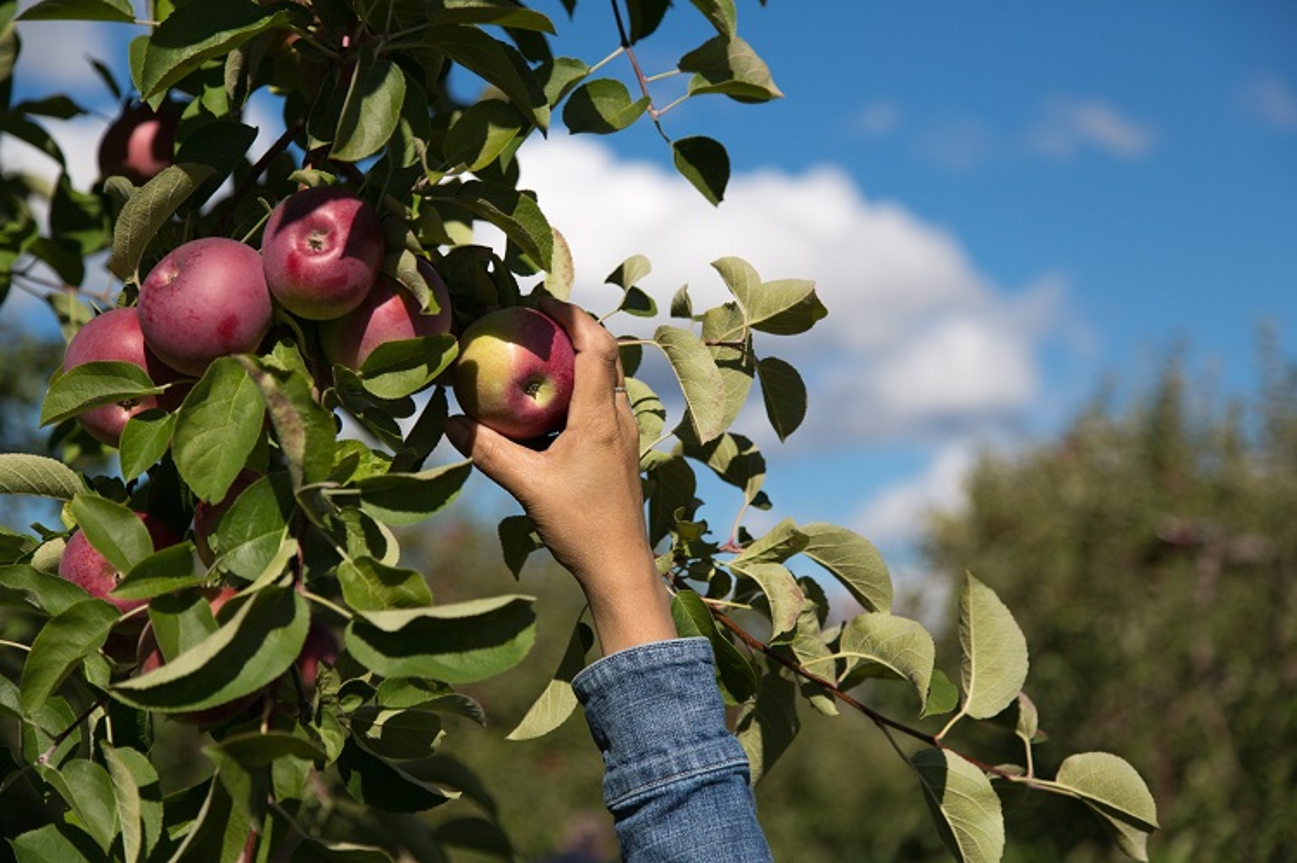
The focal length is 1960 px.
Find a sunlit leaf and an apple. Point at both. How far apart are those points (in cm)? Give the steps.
Sunlit leaf: at (990, 651), depth ≈ 120.0 cm
Apple: at (123, 350), depth ≈ 101.9 cm
Offset across the image ≈ 51.4 cm
Depth offset = 120.0 - 101.9 = 18.1 cm
Straight-line distance = √(offset across the image² + depth offset²) = √(51.4² + 18.1²) = 54.5 cm
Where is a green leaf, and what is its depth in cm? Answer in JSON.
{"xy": [227, 658], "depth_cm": 87.4}
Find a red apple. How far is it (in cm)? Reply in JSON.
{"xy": [204, 303], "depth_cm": 97.3}
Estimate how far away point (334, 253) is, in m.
0.975
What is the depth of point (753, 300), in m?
1.154
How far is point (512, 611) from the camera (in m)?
0.887
